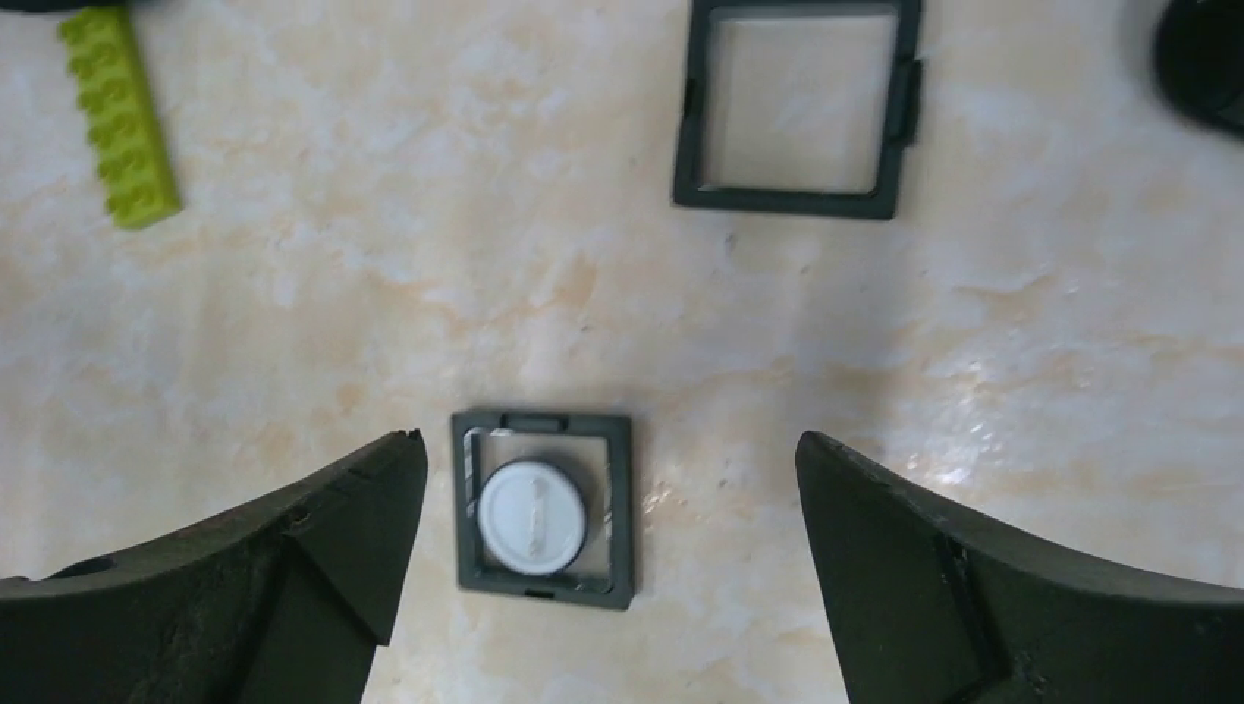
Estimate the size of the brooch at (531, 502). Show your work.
Real size: about 4.2 cm
Edges: (531, 459), (531, 574)
Apparent size = 574 - 459 = 115 px
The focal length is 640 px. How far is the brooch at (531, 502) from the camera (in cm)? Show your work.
Depth = focal length * real size / apparent size = 640 * 4.2 / 115 = 23.4 cm
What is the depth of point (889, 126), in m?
0.19
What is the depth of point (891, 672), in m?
0.10
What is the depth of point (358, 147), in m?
0.25
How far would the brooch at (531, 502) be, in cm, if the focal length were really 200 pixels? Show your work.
Depth = focal length * real size / apparent size = 200 * 4.2 / 115 = 7.3 cm
